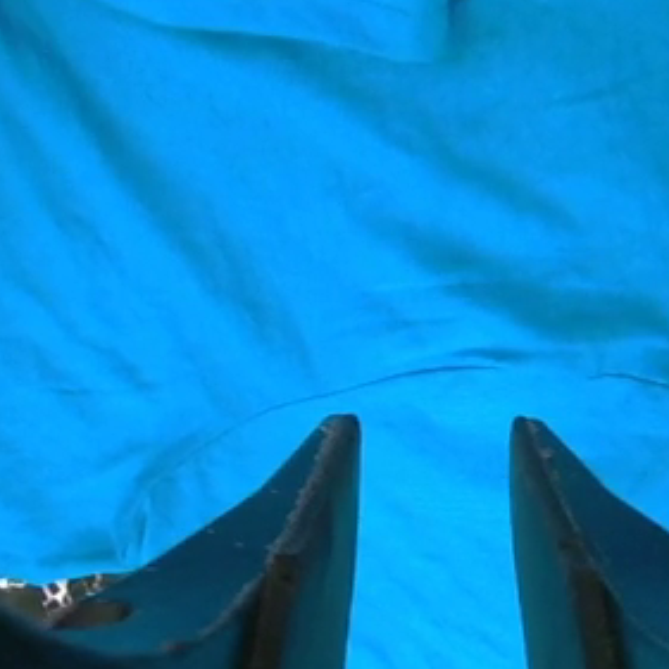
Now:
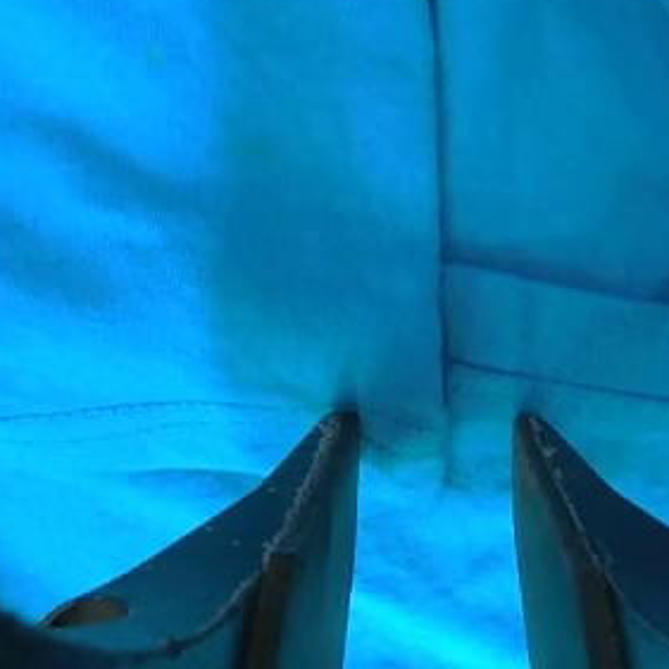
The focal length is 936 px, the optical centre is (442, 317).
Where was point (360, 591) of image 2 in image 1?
[389, 149]
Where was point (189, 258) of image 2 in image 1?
out of view
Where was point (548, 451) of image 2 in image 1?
on the gripper
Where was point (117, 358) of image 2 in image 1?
out of view
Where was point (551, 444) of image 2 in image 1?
on the gripper
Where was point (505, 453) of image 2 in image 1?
[490, 21]
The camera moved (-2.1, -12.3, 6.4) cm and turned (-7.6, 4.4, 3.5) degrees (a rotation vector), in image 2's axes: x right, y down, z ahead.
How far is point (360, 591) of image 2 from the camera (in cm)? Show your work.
Match in image 1: (389, 149)
Lens distortion: small
With the camera's turn undone = (389, 149) rotated by (7.6, -4.4, -3.5) degrees = (299, 21)
Disparity in y = 21 - 591 = -570 px
Pixels from centre = 21 - 317 = -296 px
Depth = (focal length * move down - pixels from centre * move ahead) / disparity = (936 * (-12.3) - (-296) * 6.4) / (-570) = (-11512.8 - (-1894.4)) / (-570) = -9618.4 / (-570) = 16.9 cm
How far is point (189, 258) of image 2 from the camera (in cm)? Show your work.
Match in image 1: out of view, so can't triangulate
Estimated depth: about 13.6 cm
